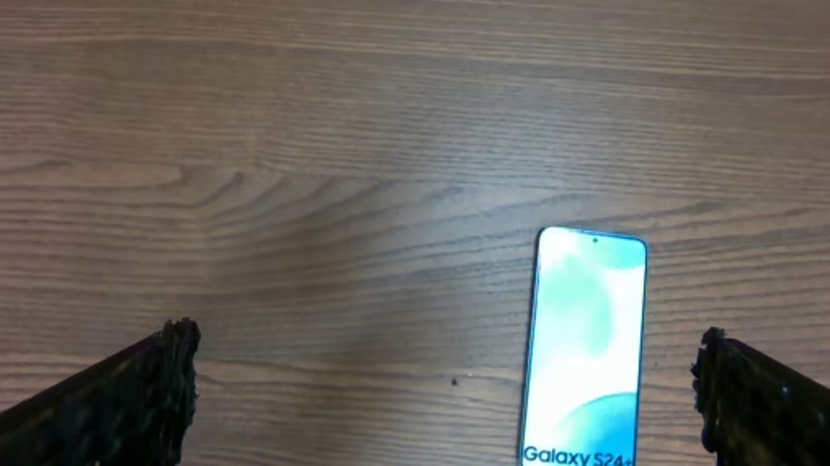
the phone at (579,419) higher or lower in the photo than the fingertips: lower
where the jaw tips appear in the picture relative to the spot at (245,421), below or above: above
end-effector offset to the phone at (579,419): 81 mm to the right / 218 mm down / 164 mm forward
